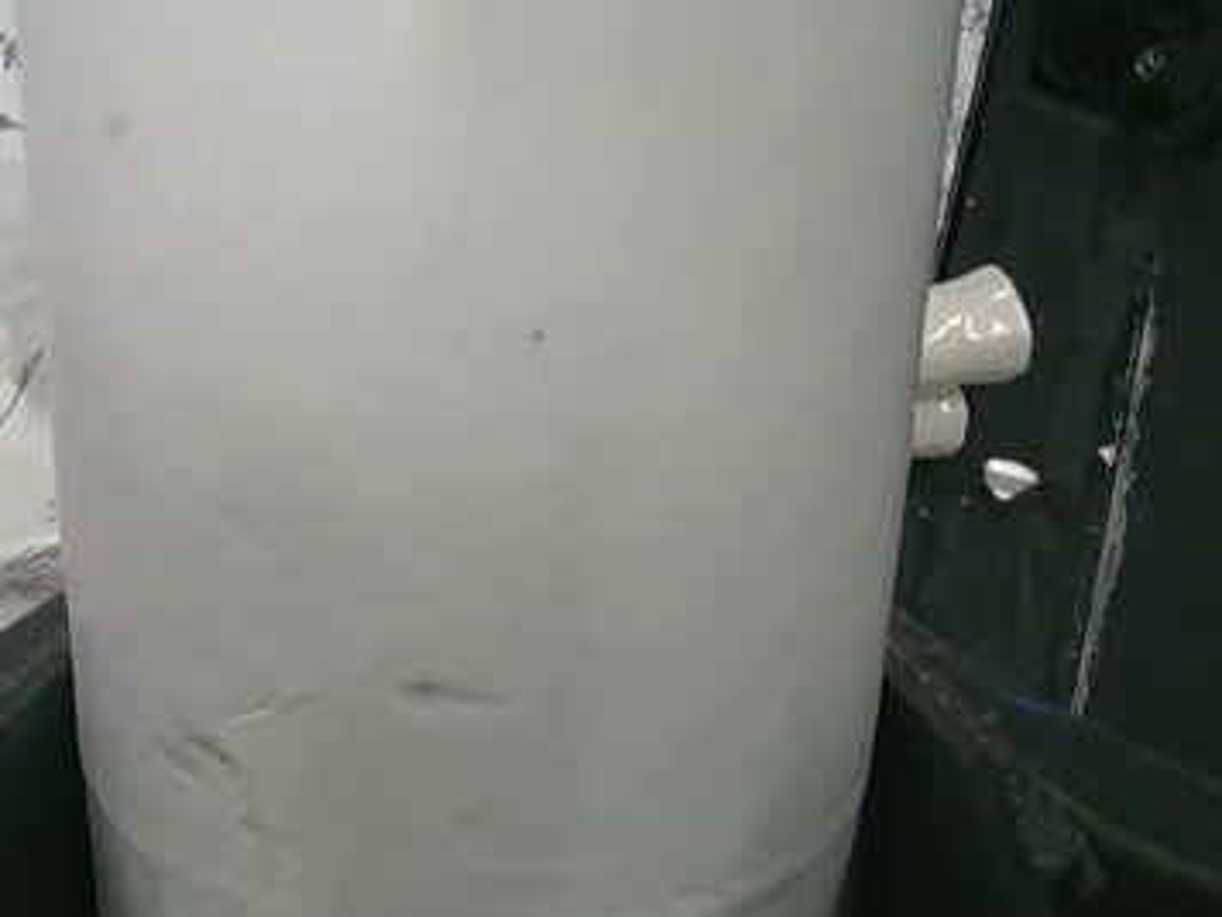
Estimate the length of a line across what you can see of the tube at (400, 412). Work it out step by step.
Actual span ≈ 5.7 cm
Opposite edges: (56, 412), (911, 412)
Span in pixels = 911 - 56 = 855 px
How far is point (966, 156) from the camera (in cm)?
42.3
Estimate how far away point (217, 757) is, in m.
0.086
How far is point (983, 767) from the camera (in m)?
0.092
